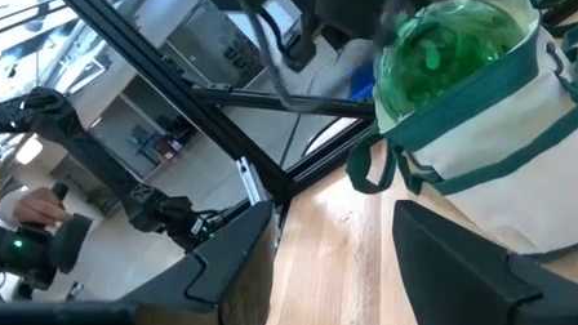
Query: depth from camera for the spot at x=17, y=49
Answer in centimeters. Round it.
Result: 421 cm
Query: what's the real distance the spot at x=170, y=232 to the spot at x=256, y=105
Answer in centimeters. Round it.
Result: 35 cm
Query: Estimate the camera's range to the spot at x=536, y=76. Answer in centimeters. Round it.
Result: 21 cm
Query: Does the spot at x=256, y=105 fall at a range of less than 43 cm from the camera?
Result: nope
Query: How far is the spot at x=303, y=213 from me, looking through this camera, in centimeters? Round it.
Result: 62 cm
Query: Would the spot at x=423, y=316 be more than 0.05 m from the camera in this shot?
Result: yep
